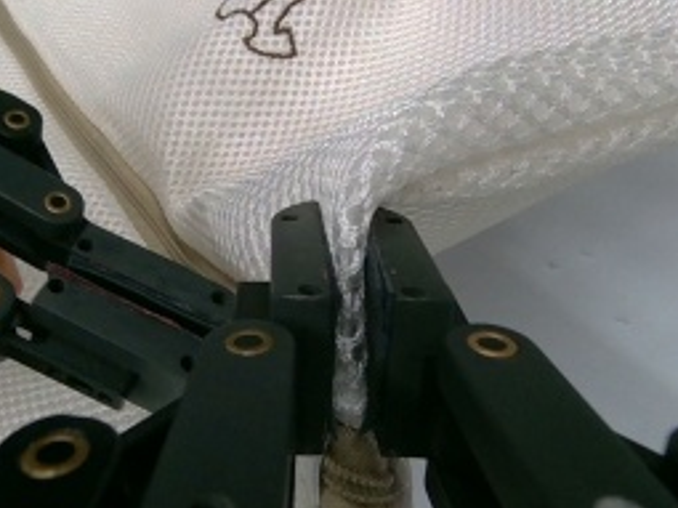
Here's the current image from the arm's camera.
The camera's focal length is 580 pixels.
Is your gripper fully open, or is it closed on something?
It is closed on a fold of white fabric.
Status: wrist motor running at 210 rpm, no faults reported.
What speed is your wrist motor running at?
210 rpm
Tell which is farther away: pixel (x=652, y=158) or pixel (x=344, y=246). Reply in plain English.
It's pixel (x=652, y=158).
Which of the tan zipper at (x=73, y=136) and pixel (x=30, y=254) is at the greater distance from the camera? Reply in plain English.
The tan zipper at (x=73, y=136), by depth.
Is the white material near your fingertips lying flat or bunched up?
It is bunched up into a fold.
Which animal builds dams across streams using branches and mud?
Beavers build dams out of branches and mud.
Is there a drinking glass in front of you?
No, there isn't.
